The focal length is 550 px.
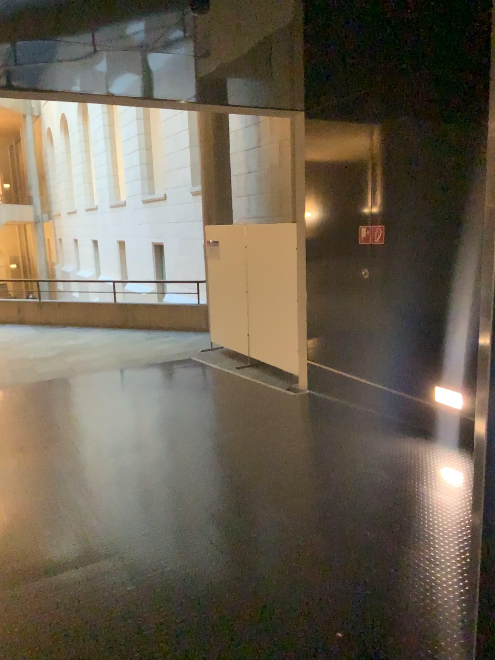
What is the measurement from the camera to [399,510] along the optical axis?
3.03 metres

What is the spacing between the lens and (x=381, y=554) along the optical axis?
2.65 m

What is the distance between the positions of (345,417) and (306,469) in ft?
3.81

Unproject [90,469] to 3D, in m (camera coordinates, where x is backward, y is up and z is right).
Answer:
(-3.89, -1.04, -1.11)

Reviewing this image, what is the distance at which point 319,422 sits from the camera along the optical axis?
4656mm

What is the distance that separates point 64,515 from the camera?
10.7 feet

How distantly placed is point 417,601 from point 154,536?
1388mm

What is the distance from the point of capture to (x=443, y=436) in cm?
419

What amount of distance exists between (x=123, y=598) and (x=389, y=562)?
4.02 ft

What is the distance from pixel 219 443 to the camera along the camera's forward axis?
14.0 ft

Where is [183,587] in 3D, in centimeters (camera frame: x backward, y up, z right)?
(-248, -120, -29)

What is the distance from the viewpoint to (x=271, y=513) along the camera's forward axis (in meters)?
3.12

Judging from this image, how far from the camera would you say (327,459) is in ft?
12.7

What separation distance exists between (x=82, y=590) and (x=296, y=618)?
1000 millimetres

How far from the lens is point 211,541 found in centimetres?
288

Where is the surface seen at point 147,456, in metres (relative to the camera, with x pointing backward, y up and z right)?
(-4.09, -0.99, -0.74)
